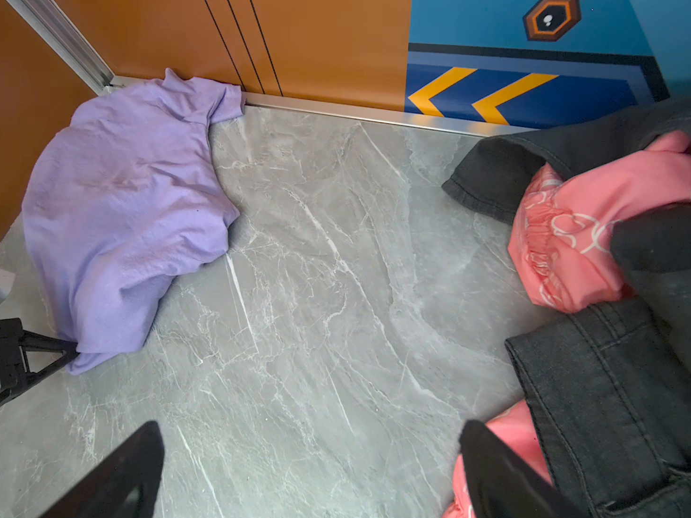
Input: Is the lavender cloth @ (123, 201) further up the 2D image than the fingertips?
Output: yes
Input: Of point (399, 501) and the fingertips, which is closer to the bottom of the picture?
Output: point (399, 501)
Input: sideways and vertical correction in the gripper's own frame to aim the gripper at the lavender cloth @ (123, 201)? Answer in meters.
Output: 0.250 left / 0.046 down
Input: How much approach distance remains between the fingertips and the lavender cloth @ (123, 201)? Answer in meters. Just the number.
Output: 0.357
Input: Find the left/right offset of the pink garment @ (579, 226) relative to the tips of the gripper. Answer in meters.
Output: 0.224 right
